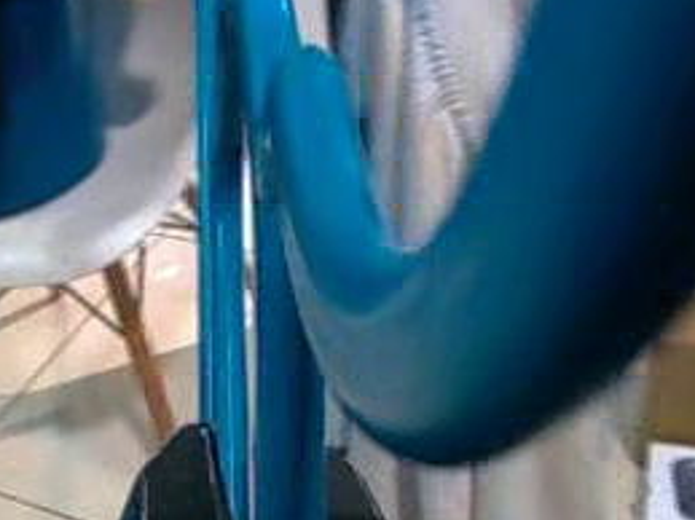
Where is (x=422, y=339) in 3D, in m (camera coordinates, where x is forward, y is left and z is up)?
(0.058, -0.004, -0.004)

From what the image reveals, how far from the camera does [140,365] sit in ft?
3.794

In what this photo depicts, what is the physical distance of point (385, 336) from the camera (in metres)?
0.058

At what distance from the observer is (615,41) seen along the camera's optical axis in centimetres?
5.7

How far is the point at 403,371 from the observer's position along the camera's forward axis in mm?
58

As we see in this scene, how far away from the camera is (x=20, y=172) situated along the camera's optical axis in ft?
3.262

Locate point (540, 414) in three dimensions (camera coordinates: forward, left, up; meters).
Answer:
(0.059, -0.010, -0.008)

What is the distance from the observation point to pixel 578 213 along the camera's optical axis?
57 mm

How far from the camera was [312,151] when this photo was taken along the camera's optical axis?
0.201ft

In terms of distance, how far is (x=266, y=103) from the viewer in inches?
2.57

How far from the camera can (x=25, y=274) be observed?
0.977 m

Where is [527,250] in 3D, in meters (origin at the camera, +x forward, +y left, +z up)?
(0.057, -0.009, 0.000)

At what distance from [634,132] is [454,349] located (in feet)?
0.045
